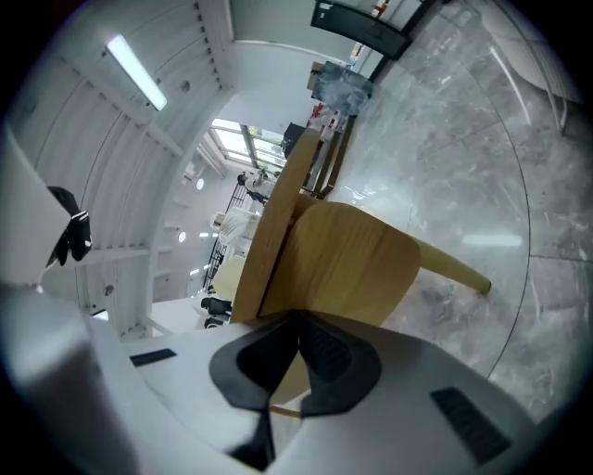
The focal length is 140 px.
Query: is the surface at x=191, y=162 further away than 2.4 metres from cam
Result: Yep
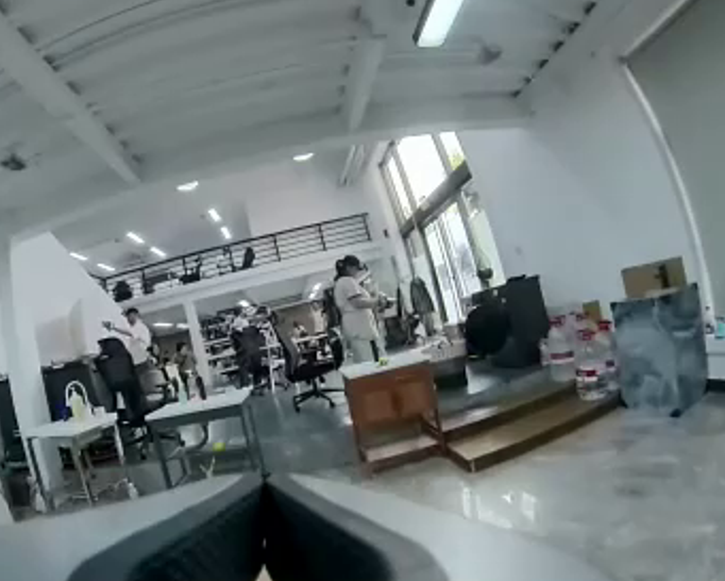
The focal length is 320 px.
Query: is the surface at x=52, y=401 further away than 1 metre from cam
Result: Yep
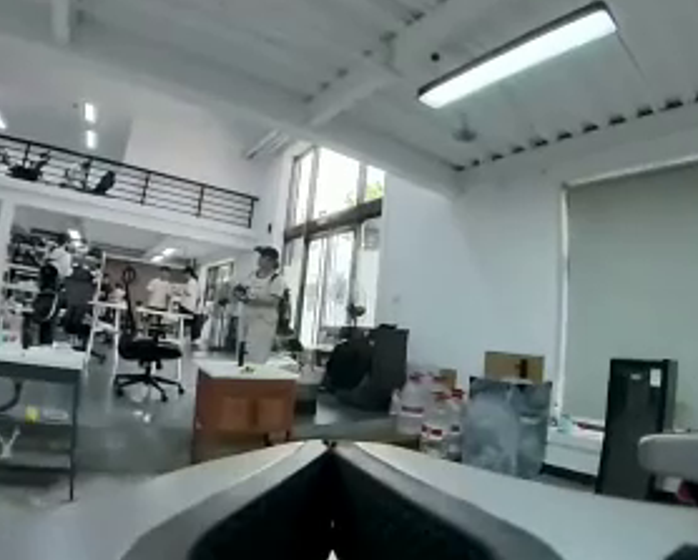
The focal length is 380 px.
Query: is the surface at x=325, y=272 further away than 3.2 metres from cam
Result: Yep
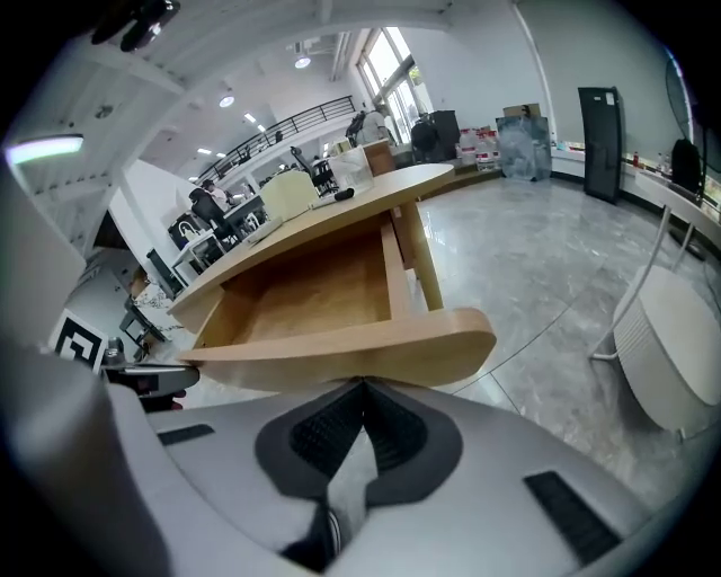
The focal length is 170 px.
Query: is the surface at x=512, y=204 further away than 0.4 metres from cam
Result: Yep
